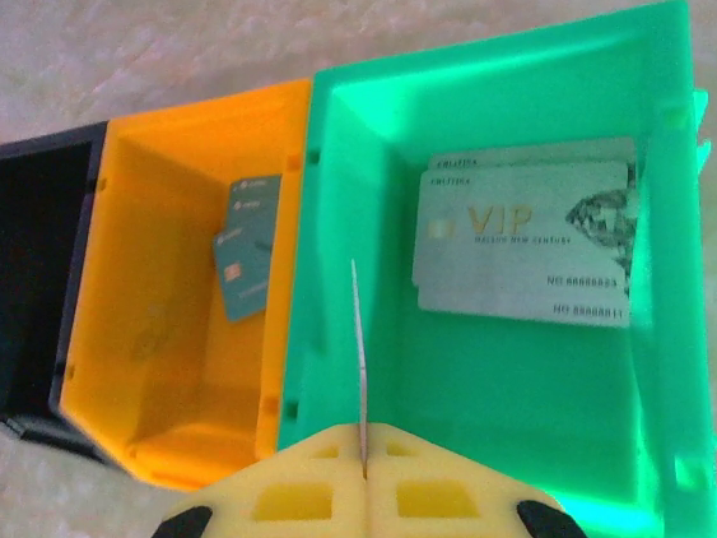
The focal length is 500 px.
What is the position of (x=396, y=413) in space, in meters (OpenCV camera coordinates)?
(0.017, 0.065, 0.224)

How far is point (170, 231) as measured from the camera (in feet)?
0.87

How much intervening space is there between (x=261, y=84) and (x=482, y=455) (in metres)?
0.24

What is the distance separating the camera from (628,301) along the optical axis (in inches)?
7.30

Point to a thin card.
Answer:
(363, 392)

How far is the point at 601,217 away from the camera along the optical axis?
193 millimetres

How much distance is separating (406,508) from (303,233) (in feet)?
0.38

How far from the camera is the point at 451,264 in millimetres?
218

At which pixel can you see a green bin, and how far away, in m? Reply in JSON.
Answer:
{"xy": [492, 89], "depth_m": 0.168}

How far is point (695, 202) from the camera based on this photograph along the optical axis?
4.94 inches

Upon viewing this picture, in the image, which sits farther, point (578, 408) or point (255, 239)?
point (255, 239)

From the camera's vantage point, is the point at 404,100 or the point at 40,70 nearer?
the point at 404,100

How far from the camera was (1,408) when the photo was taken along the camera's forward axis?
0.30 m

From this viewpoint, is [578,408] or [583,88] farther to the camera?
[578,408]

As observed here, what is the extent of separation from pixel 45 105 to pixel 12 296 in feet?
0.68

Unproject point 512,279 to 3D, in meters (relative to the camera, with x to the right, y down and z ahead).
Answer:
(0.064, 0.004, 0.205)

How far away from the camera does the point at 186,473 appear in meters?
0.23

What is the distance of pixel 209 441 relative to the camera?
252mm

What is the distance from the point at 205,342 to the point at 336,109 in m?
0.17
